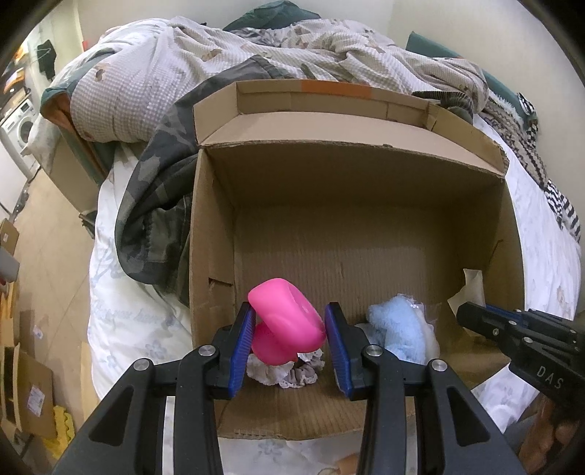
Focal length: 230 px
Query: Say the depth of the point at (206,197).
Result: In this image, the depth of the point at (206,197) is roughly 13.5cm.
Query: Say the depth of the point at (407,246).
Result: In this image, the depth of the point at (407,246) is roughly 22.9cm.
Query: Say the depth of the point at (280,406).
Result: In this image, the depth of the point at (280,406) is roughly 13.7cm.
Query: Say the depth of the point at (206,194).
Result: In this image, the depth of the point at (206,194) is roughly 13.6cm.
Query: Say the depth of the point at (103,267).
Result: In this image, the depth of the point at (103,267) is roughly 22.9cm.
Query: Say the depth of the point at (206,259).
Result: In this image, the depth of the point at (206,259) is roughly 13.4cm.
